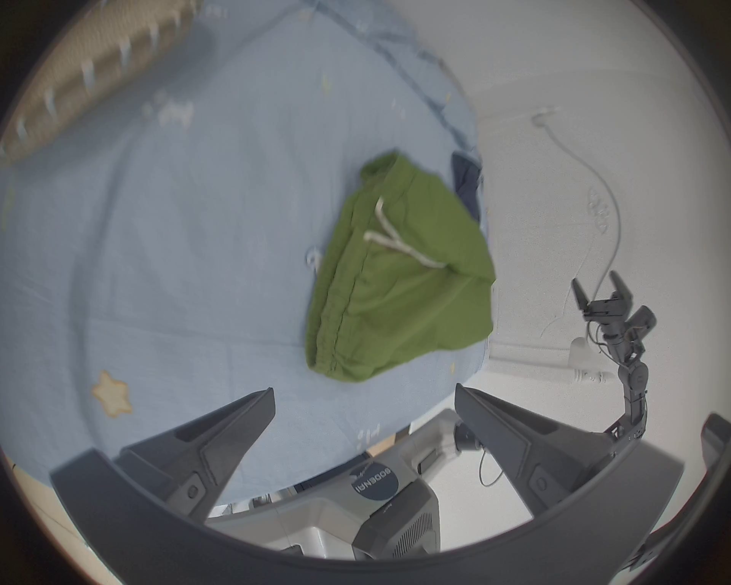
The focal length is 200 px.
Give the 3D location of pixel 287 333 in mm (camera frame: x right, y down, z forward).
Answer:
(-75, 39, 181)

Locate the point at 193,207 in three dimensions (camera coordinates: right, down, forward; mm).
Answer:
(-139, -69, 120)

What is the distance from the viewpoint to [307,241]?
0.20 meters

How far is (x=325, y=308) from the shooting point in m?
0.20

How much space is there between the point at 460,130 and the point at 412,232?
684 millimetres

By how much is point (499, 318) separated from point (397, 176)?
0.85 meters

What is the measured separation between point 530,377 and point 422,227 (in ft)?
2.83

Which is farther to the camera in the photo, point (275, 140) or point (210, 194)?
point (275, 140)

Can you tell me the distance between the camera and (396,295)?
0.921 feet

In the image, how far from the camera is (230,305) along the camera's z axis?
0.474ft

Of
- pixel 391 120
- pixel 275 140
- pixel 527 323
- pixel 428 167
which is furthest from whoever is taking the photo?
pixel 527 323

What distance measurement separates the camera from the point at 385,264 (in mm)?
256

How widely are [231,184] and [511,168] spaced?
1.22m

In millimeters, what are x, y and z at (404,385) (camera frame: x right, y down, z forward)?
(68, 163, 325)

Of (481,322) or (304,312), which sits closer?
(304,312)

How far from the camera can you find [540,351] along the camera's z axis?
637 millimetres

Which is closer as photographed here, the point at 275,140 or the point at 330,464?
the point at 275,140

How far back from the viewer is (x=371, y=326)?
0.802ft

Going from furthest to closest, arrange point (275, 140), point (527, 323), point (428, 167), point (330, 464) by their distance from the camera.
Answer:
point (527, 323)
point (428, 167)
point (330, 464)
point (275, 140)

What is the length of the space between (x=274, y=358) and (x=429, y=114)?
734 millimetres

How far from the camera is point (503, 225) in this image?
0.81 metres

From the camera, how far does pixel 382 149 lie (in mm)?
290

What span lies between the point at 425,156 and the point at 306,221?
0.39 meters
